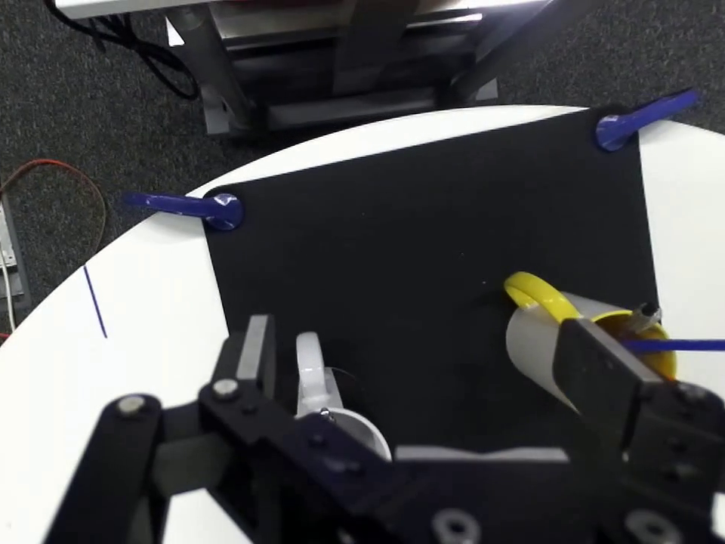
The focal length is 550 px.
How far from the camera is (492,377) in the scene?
19.07 inches

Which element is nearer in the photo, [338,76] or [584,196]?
[584,196]

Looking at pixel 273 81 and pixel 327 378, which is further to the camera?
pixel 273 81

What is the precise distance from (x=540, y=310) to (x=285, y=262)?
204 millimetres

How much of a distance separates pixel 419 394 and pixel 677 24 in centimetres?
118.1

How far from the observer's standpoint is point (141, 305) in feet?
1.439

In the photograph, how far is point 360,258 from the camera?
0.454m

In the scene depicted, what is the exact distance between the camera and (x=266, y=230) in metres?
0.440

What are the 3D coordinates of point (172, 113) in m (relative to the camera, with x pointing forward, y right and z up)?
(1.089, -0.384, 0.320)

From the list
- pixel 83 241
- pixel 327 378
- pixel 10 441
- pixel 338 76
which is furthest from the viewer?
pixel 83 241

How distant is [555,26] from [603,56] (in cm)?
54.9

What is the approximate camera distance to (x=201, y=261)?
0.439 m

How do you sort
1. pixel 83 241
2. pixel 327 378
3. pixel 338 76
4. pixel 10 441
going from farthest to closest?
pixel 83 241
pixel 338 76
pixel 10 441
pixel 327 378

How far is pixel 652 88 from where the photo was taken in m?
1.262

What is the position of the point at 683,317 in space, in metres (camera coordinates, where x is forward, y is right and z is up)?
(0.497, 0.275, -0.039)

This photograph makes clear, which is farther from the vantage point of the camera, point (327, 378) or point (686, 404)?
point (327, 378)

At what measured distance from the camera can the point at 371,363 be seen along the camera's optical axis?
18.48 inches

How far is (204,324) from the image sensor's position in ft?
1.467

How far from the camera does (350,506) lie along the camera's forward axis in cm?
7.9

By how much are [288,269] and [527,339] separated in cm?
20.0

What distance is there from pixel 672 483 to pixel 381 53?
80.8cm

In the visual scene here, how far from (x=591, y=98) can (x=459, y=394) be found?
3.264 ft

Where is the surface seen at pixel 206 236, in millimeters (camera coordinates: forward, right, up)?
(435, -126, 29)
